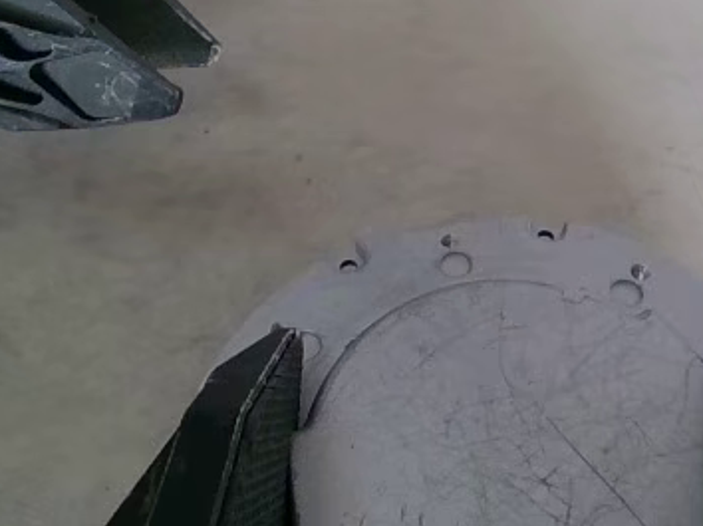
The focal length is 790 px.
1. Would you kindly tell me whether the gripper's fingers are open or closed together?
The gripper's fingers are open, with a wide gap between them.
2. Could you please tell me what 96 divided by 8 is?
It is 12.
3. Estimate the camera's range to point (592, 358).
3.9 inches.
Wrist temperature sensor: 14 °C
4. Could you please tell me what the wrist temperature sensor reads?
14 °C
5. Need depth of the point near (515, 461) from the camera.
3.6 inches.
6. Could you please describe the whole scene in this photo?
A flat, rounded grey plate with small holes and round marks near its rim lies on a plain beige-grey surface, and its face is covered in scratches. Dark gripper fingers reach in from the upper left and the lower left, with the lower one overlapping the edge of the plate.
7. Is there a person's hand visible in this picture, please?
No, there is no person's hand in view.
